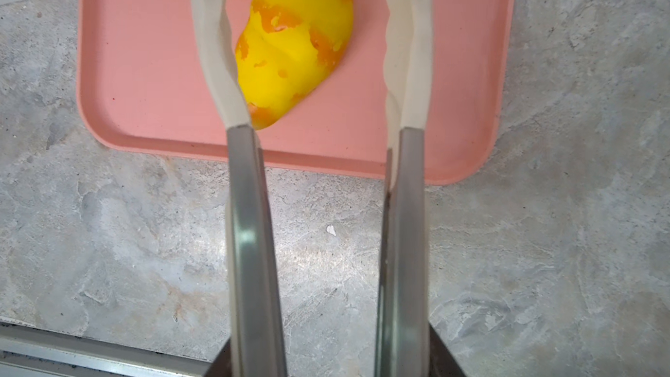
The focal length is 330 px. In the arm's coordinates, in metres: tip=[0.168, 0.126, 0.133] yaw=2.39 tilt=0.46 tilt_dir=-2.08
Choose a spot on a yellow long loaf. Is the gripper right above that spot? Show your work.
Yellow long loaf: pixel (299, 28)
Where the gripper would land: (350, 225)
Error right in the image ~ -0.025 m
Error up in the image ~ 0.108 m
Image right, in the arm's axes = (cos(yaw), sin(yaw)) = (cos(2.39), sin(2.39)) = (-0.731, 0.683)
Image up, in the arm's axes = (-sin(yaw), cos(yaw)) = (-0.683, -0.731)
Move = error right * image right + error up * image up = -0.025 * (-0.731, 0.683) + 0.108 * (-0.683, -0.731) = (-0.055, -0.096) m
Target = tip + move = (0.168, 0.126) + (-0.055, -0.096) = (0.113, 0.030) m
Distance to move = sqrt((-0.055)**2 + (-0.096)**2) = 0.111 m
Lined up (within 0.02 m)? 0.111 >= 0.02, so no
